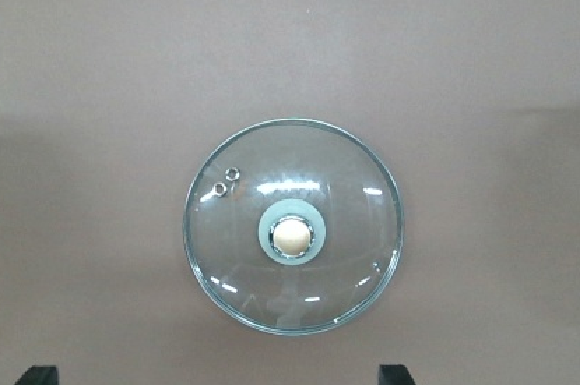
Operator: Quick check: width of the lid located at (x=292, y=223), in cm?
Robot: about 24.0 cm
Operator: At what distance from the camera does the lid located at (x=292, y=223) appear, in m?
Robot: about 0.546 m
